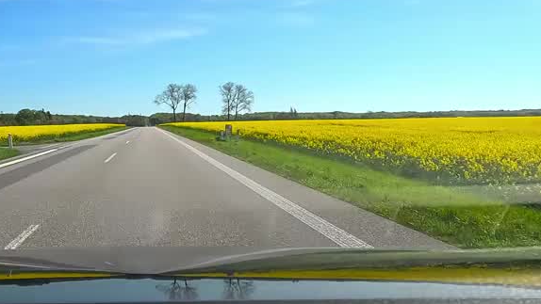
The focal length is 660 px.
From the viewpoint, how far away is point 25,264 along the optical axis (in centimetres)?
343

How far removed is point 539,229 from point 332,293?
6.89 meters

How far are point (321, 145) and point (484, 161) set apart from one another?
14.5 m

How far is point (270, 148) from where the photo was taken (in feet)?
107

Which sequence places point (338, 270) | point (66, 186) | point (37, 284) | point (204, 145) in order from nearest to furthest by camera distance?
1. point (37, 284)
2. point (338, 270)
3. point (66, 186)
4. point (204, 145)

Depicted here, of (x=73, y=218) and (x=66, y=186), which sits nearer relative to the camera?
(x=73, y=218)

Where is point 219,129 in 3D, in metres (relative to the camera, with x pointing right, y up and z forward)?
(-5.92, 2.55, 74.26)

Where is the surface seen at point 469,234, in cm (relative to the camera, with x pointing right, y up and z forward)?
(235, -99, 831)

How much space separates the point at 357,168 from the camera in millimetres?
19585

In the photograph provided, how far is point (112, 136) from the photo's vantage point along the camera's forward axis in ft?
205

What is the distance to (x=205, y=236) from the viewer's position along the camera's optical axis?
7.69 metres

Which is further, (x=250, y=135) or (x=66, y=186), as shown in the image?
(x=250, y=135)

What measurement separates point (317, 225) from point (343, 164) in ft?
42.7

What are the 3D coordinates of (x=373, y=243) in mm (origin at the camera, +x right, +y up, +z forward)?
(1111, -1006, 7500)

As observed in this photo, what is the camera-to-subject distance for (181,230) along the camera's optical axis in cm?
814

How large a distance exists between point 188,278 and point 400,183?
12415mm

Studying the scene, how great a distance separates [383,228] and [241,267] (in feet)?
18.6

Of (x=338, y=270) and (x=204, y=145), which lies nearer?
(x=338, y=270)

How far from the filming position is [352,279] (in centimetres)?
291

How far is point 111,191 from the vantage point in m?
12.6

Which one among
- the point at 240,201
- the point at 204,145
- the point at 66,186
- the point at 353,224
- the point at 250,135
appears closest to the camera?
the point at 353,224

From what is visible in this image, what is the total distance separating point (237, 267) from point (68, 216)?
21.7 ft

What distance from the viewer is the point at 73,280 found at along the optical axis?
274cm
